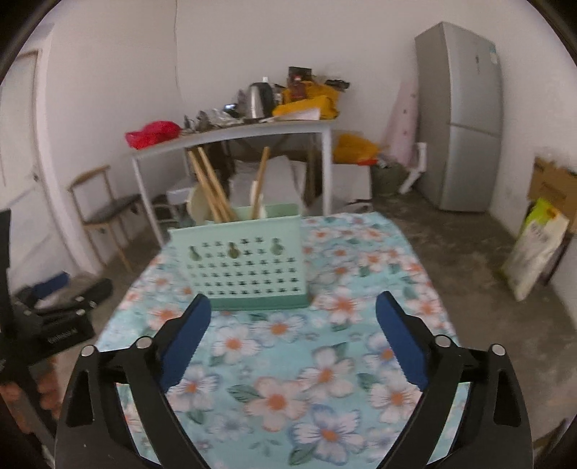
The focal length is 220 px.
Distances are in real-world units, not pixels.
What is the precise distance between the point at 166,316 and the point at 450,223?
1796mm

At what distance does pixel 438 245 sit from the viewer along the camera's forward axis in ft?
3.921

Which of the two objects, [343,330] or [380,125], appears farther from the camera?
[380,125]

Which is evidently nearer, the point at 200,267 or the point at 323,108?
the point at 200,267

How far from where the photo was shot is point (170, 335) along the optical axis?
0.070 meters

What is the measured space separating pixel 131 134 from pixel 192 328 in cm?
130.7

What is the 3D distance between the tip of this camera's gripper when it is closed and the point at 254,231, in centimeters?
14.9

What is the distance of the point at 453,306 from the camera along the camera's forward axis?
80.7 cm

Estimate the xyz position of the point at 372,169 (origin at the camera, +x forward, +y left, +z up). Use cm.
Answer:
(167.4, -63.7, 55.6)

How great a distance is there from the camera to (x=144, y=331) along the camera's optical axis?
0.260 metres

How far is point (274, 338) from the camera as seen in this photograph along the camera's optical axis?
0.848 ft

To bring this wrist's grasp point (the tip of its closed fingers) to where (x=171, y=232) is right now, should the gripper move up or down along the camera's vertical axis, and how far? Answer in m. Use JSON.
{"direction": "up", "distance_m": 0.043}

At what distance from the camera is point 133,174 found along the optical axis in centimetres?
147.5

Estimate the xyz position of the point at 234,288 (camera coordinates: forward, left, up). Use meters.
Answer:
(0.301, 0.086, -0.072)

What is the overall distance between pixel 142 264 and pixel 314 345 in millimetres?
1432

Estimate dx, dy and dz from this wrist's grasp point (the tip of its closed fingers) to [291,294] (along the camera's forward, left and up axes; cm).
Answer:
(17.5, 0.5, -4.4)

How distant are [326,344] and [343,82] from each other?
1.939 m

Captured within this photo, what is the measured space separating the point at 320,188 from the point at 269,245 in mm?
1449

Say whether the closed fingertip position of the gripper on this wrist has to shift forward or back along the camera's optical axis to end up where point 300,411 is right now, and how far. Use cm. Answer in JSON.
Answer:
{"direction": "forward", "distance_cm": 4.8}

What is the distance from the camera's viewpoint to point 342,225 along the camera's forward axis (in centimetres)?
50.5

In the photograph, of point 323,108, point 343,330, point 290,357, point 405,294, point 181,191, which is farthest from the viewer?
point 181,191

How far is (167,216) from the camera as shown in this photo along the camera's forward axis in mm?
1680

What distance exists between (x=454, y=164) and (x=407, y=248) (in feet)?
4.712

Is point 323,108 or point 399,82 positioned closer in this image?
point 323,108

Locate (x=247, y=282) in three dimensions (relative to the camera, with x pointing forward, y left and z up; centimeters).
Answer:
(29.6, 6.5, -6.2)

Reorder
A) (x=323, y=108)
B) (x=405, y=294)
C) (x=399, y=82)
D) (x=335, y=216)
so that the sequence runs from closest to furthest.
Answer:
1. (x=405, y=294)
2. (x=335, y=216)
3. (x=323, y=108)
4. (x=399, y=82)

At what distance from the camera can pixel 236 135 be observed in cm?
85.6
